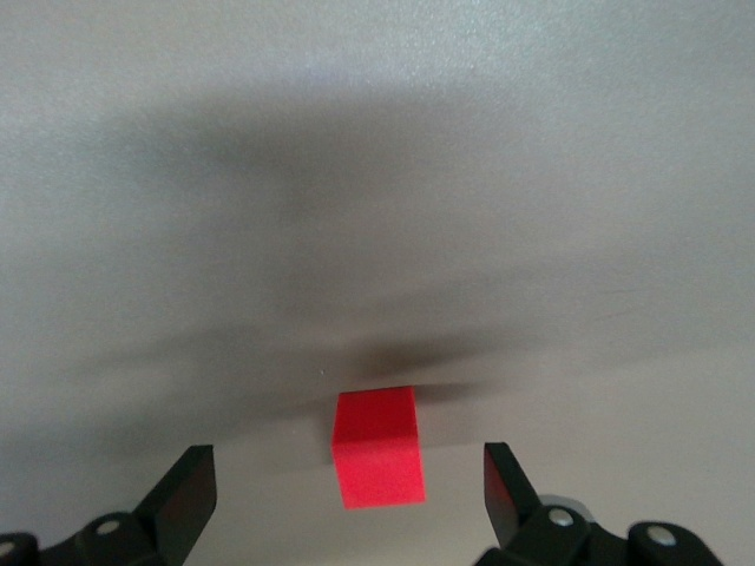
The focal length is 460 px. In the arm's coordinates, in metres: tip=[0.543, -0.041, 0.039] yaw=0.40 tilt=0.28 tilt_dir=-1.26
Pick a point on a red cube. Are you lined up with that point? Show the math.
Red cube: at (375, 436)
Where the gripper would land: (357, 376)
Gap right in the image ≈ 0.009 m
Gap up in the image ≈ -0.009 m
Image right, in the arm's axes = (cos(yaw), sin(yaw)) = (cos(0.40), sin(0.40)) = (0.921, 0.389)
Image up, in the arm's axes = (-sin(yaw), cos(yaw)) = (-0.389, 0.921)
Move = gap right * image right + gap up * image up = 0.009 * (0.921, 0.389) + (-0.009) * (-0.389, 0.921) = (0.012, -0.005) m
New position = tip + move = (0.543, -0.041) + (0.012, -0.005) = (0.555, -0.046) m
Length of the move = sqrt(0.012^2 + (-0.005)^2) = 0.013 m
Lined up (within 0.02 m)? 0.013 < 0.02, so yes
